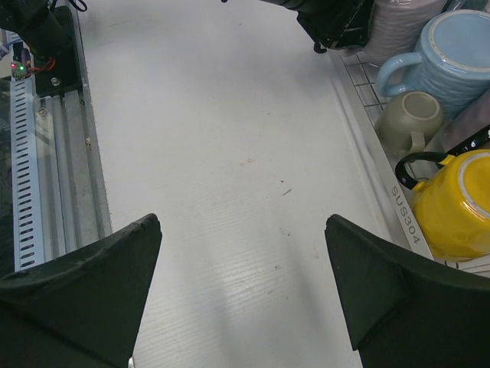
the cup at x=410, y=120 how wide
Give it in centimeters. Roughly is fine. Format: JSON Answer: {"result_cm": 6}
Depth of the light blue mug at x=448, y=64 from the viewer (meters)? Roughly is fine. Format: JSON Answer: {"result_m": 0.31}
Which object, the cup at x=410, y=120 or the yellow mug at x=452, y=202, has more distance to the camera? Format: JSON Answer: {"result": "cup"}
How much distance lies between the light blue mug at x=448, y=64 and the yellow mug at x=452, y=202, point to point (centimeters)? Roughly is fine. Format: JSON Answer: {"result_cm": 16}
